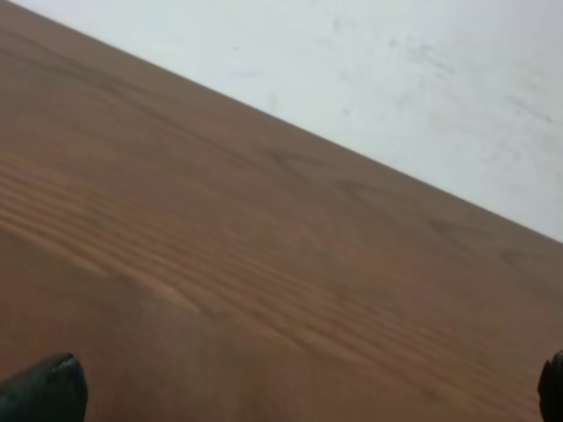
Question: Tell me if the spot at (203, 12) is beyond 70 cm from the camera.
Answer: nope

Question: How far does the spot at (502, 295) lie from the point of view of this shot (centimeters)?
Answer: Around 47.5 cm.

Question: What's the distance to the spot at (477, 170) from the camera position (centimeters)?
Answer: I'd say 59.5 cm.

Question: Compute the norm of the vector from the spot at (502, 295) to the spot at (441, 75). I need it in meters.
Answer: 0.255 m

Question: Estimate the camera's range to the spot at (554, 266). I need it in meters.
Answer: The depth is 0.575 m.

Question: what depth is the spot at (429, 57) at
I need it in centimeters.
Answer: It's roughly 53.5 cm from the lens.

